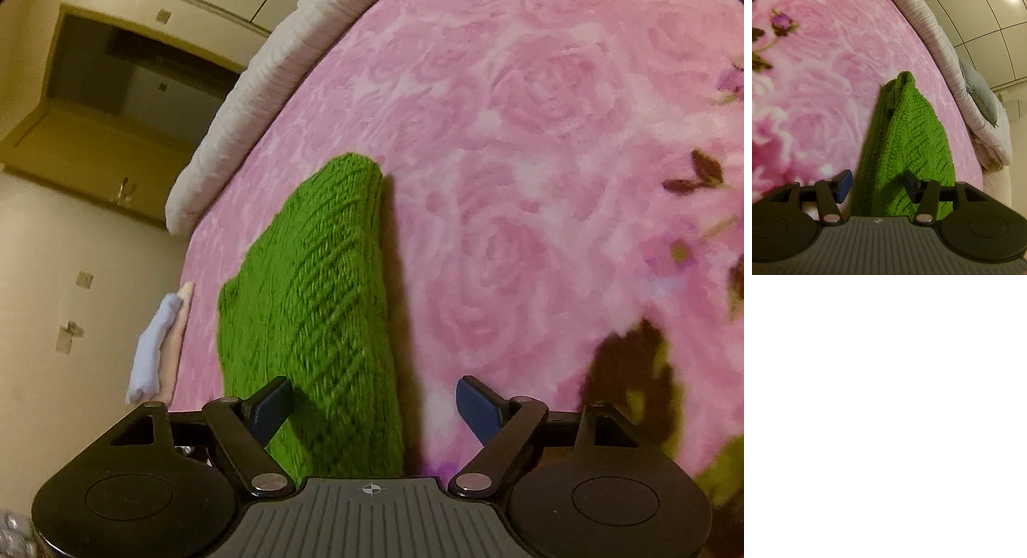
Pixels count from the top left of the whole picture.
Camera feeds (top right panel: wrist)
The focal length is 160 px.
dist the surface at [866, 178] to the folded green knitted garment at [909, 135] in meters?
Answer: 0.072 m
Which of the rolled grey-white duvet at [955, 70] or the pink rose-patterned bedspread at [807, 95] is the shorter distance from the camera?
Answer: the pink rose-patterned bedspread
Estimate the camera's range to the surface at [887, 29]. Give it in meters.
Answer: 0.385 m
